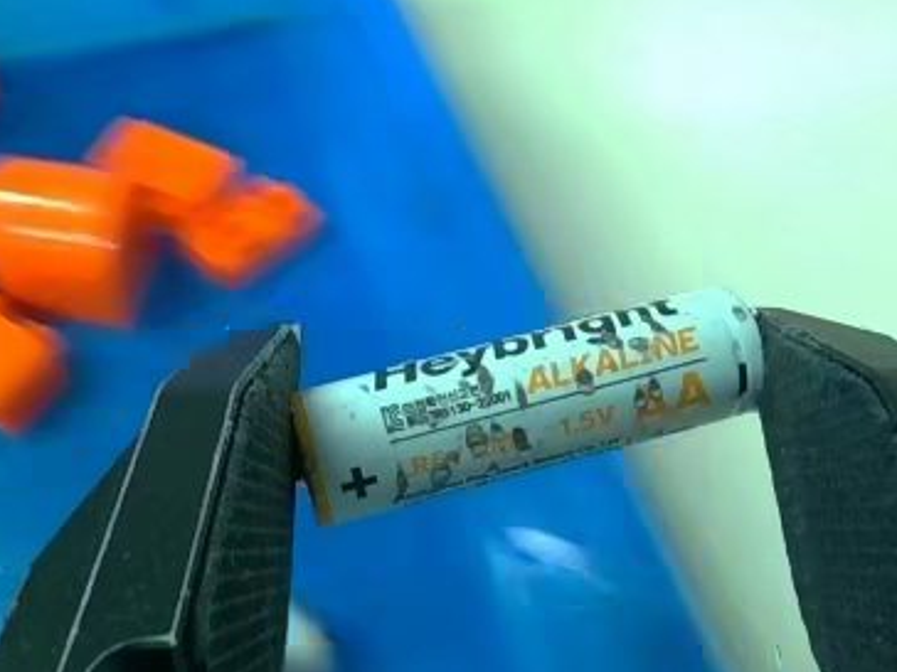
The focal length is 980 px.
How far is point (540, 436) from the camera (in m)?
0.094
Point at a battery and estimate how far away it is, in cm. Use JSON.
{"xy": [533, 397], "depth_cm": 9.4}
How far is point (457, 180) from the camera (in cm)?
18.6
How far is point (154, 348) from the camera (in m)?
0.219
